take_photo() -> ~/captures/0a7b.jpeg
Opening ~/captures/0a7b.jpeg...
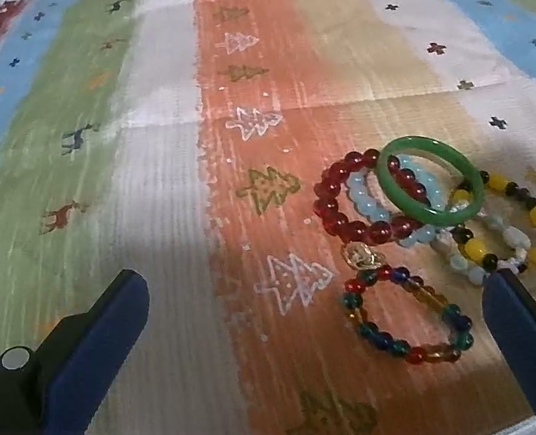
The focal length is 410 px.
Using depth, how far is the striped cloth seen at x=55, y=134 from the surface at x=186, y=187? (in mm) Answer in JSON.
{"value_mm": 143}
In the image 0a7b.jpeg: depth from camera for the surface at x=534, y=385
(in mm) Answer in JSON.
{"value_mm": 71}
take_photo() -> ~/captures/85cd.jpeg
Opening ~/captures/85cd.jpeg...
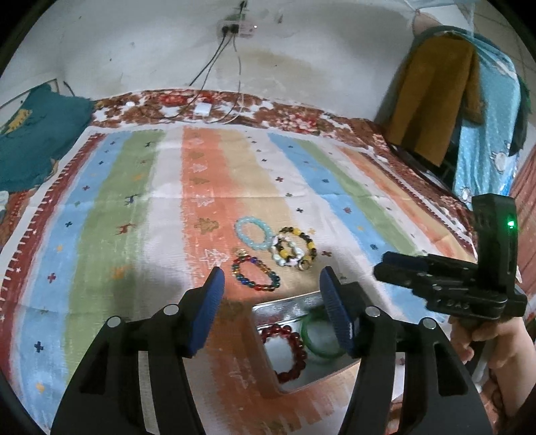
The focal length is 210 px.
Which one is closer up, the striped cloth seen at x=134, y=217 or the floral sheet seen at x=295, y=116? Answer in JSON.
{"value": "striped cloth"}
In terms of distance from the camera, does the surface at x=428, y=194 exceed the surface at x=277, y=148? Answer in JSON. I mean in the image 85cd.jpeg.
{"value": true}
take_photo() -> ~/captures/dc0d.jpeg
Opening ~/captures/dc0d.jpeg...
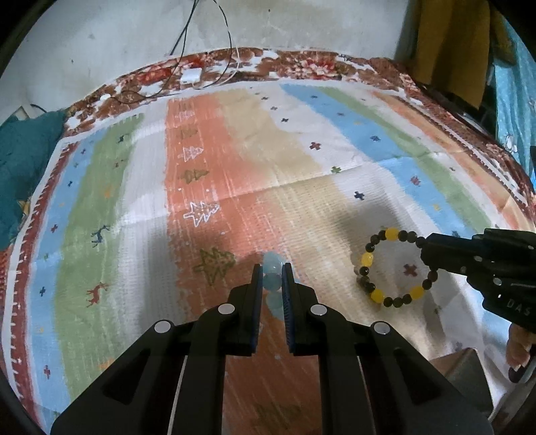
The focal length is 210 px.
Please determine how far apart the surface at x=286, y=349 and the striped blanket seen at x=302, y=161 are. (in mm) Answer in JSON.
{"value_mm": 246}
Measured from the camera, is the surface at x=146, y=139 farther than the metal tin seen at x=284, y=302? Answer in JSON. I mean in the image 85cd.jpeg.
{"value": true}
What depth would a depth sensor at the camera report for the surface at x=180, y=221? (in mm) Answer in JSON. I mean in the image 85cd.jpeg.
{"value_mm": 324}
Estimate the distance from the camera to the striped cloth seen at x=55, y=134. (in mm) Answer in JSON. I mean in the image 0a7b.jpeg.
{"value_mm": 313}
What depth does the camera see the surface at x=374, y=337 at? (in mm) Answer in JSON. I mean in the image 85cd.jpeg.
{"value_mm": 59}
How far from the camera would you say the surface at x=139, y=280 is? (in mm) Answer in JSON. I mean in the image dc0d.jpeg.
{"value_mm": 170}
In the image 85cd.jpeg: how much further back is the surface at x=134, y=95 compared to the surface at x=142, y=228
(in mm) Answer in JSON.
{"value_mm": 404}
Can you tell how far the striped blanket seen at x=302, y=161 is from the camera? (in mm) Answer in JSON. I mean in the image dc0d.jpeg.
{"value_mm": 293}
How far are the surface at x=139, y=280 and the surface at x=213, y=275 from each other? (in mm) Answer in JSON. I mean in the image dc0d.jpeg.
{"value_mm": 81}
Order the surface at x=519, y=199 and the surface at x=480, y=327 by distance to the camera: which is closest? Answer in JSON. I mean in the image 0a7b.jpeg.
{"value": "surface at x=480, y=327"}
